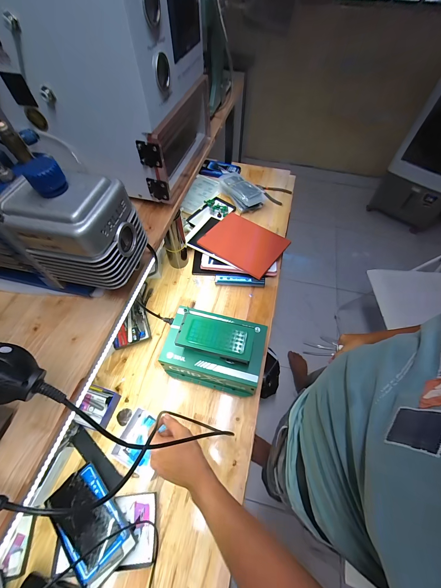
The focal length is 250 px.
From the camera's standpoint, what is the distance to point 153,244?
465 millimetres

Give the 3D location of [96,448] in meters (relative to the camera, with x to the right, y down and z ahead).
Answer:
(-0.268, 0.333, 0.536)

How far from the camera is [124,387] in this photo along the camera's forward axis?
0.61m

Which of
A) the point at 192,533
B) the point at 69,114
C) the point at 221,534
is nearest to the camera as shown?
the point at 221,534

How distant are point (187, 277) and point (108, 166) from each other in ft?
1.24

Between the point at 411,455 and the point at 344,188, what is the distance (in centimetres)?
185.7

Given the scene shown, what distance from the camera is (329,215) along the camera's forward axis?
1.76 m

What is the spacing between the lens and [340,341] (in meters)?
0.66

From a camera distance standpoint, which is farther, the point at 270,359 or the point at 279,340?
the point at 279,340

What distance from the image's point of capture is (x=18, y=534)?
1.511 ft

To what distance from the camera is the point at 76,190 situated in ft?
0.94

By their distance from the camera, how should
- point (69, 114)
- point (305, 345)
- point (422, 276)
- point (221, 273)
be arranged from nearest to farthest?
point (69, 114) → point (221, 273) → point (422, 276) → point (305, 345)

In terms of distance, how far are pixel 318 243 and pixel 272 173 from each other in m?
1.01

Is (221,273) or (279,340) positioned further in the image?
(279,340)

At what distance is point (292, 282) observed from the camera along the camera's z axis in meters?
1.53

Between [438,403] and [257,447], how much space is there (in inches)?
42.86

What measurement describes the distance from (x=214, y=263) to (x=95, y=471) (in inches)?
22.80

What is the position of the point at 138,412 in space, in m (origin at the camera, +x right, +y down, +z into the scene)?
(-0.185, 0.265, 0.557)

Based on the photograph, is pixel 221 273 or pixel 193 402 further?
pixel 221 273

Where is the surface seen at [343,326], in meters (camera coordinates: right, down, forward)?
(0.708, 0.185, 1.424)

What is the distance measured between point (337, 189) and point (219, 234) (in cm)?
132.7

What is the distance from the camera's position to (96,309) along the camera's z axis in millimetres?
389

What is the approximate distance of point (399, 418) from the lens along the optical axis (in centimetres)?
21.7
